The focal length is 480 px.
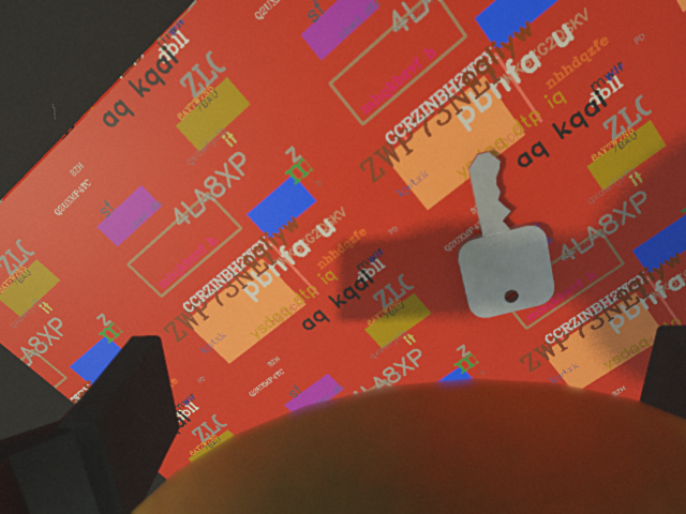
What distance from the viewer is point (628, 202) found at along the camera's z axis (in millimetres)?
126

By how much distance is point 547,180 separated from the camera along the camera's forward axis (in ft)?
0.410

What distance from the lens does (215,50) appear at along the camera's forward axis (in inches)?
4.69

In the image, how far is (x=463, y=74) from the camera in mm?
118

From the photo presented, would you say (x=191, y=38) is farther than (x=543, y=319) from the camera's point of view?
No

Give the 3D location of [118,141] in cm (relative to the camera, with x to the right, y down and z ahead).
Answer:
(-5.8, -3.0, 12.8)

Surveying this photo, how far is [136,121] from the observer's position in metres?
0.126

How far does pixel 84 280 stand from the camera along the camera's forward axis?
5.59 inches

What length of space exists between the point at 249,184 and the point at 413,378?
0.246 feet

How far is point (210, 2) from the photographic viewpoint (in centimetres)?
11.6

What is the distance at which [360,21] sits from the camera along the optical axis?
115 mm

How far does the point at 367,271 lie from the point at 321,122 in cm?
4.2

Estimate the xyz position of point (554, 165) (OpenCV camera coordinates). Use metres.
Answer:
(0.055, -0.024, 0.124)

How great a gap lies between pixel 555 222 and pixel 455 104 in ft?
0.139
